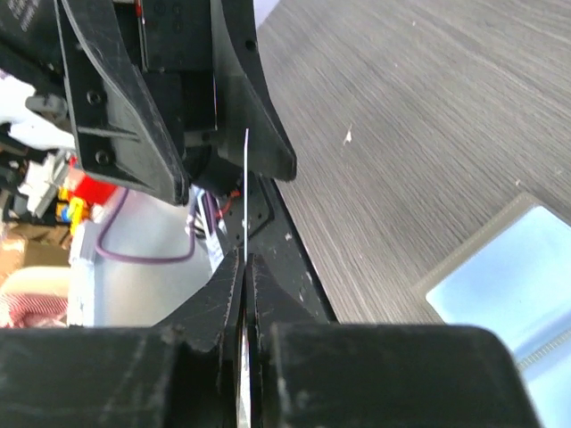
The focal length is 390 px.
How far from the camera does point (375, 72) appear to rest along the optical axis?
1.336 feet

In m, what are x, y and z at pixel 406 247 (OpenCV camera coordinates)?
(0.097, 0.027, 0.322)

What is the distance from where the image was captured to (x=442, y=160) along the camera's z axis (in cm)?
32.4

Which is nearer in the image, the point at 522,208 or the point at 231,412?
the point at 231,412

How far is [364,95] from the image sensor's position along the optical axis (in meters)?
0.41

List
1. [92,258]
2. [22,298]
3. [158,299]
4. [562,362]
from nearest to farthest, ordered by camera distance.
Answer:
1. [562,362]
2. [158,299]
3. [92,258]
4. [22,298]

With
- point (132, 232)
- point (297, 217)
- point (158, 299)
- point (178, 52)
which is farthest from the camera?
point (132, 232)

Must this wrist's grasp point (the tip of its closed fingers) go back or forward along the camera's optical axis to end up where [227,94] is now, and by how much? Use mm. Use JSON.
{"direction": "forward", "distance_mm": 56}

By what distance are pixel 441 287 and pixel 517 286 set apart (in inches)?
1.85

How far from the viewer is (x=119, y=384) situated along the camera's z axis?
0.098ft

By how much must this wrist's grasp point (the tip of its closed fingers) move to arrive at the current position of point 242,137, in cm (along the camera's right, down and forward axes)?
(-0.7, -5.7, 5.3)

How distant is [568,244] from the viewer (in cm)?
24.5

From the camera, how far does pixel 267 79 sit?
0.55 metres

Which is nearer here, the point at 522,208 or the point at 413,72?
the point at 522,208

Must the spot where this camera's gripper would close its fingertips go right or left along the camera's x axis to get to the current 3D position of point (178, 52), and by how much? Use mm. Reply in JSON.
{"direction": "left", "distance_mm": 41}

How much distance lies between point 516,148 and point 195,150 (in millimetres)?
306

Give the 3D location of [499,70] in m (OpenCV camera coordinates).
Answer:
(0.167, -0.113, 0.317)

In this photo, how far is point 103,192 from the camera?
0.80 meters

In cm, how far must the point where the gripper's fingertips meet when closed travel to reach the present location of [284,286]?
25.6

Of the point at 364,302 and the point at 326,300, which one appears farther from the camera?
the point at 326,300

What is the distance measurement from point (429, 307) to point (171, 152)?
8.84 inches

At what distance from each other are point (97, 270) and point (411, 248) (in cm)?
66.0

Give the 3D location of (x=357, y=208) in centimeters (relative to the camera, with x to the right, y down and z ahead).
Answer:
(6.6, -0.5, 36.8)

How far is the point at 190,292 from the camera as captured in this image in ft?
1.66

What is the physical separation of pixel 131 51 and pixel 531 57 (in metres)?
0.29

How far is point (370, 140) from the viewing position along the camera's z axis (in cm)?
38.3

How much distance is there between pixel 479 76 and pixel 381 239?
0.507 ft
